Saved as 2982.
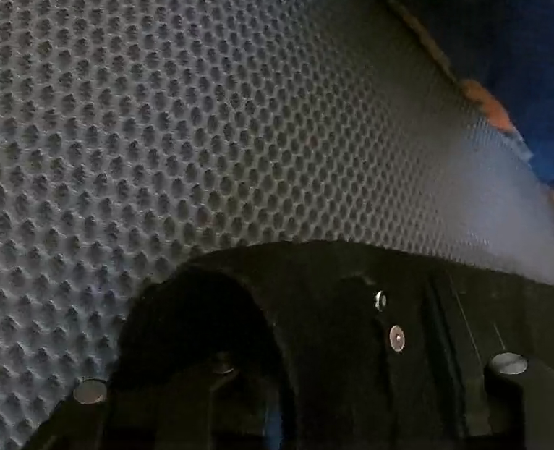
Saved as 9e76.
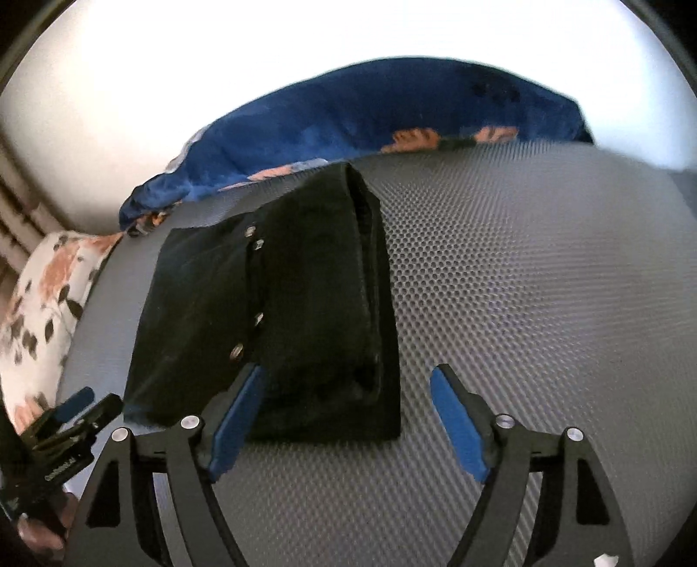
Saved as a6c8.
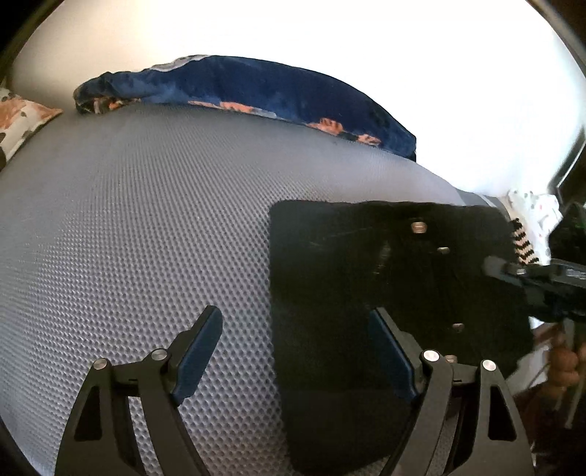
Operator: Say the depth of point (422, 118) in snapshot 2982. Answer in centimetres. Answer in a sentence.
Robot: The depth is 19.9 cm.
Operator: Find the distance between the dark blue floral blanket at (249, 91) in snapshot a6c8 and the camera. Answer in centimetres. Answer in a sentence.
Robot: The depth is 33.3 cm.
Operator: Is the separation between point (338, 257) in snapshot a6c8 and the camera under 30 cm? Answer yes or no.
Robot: Yes.
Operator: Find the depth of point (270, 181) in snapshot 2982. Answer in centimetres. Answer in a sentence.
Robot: It's 13.2 cm away.
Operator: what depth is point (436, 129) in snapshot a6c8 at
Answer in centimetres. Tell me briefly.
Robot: About 47.8 cm.
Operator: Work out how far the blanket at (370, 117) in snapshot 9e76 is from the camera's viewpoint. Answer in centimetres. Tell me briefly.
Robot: About 24.4 cm.
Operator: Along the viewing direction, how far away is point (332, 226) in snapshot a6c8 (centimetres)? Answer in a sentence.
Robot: I'd estimate 21.7 cm.
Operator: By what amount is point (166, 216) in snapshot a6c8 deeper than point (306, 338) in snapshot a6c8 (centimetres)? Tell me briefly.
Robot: Approximately 3.9 cm.
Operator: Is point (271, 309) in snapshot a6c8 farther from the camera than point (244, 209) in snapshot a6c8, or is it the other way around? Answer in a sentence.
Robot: Point (244, 209) in snapshot a6c8 is the farther one.
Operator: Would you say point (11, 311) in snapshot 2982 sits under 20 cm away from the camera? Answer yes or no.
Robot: Yes.
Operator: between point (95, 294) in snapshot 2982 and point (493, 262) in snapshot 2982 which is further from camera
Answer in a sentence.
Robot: Point (493, 262) in snapshot 2982 is farther.
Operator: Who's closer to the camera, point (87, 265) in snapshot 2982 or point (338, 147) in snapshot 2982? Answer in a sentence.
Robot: Point (87, 265) in snapshot 2982 is the nearer one.
